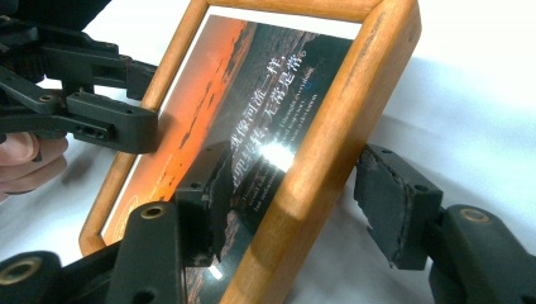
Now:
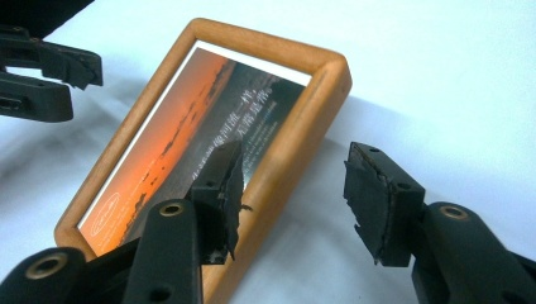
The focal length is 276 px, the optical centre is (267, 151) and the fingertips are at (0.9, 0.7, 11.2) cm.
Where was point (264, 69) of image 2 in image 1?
[294, 25]
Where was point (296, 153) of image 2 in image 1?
[347, 134]
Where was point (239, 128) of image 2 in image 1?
[267, 108]
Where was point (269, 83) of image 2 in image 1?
[301, 43]
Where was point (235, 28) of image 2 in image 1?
out of view
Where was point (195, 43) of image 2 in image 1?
[207, 10]
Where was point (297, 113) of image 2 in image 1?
[345, 78]
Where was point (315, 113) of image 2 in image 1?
[372, 74]
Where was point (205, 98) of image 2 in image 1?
[223, 74]
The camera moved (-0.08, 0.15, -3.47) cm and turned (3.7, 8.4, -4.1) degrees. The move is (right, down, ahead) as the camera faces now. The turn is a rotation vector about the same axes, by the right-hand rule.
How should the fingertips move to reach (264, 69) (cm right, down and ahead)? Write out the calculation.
In image 1: (294, 25)
Lens distortion: small
With the camera's turn undone = (294, 25) rotated by (-3.7, -8.4, 4.1) degrees = (261, 47)
Shift in y = 47 - 69 = -22 px
Pixels from centre = 47 - 151 = -104 px
Depth = (focal length · move down - pixels from centre · move ahead) / shift = (276 · 0.15 - (-104) · (-3.47)) / (-22) = (41.4 - 360.88) / (-22) = -319.48 / (-22) = 14.5 cm
Right of the camera = (x - centre x) · depth / focal length = (264 - 267) · 14.5 / 276 = -0.2 cm
Down from the camera = (y - centre y) · depth / focal length = (69 - 151) · 14.5 / 276 = -4.3 cm
Offset = (right, down, depth) - fingertips = (-0.2, -4.3, 14.5) - (0.9, 0.7, 11.2) = (-1.1, -5.0, 3.3) cm
Would the fingertips close on that exact spot? no
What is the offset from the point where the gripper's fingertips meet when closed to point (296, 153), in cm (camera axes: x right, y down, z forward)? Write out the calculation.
In image 1: (347, 134)
Lens distortion: small
With the camera's turn undone = (347, 134) rotated by (-3.7, -8.4, 4.1) degrees = (305, 156)
Shift in x = 305 - 296 = 9 px, too small to triangulate
Depth by eye ≈ 12.4 cm
Right of the camera = (x - centre x) · depth / focal length = (296 - 267) · 12.4 / 276 = 1.3 cm
Down from the camera = (y - centre y) · depth / focal length = (153 - 151) · 12.4 / 276 = 0.1 cm
Offset = (right, down, depth) - fingertips = (1.3, 0.1, 12.4) - (0.9, 0.7, 11.2) = (0.4, -0.6, 1.2) cm
Would the fingertips close on that exact spot? maybe
